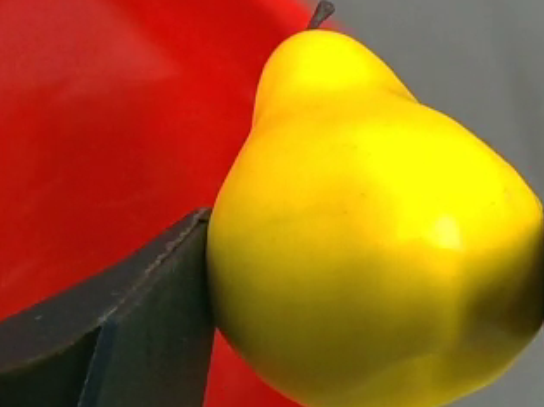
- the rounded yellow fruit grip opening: 6.7 cm
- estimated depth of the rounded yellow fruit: 11.8 cm
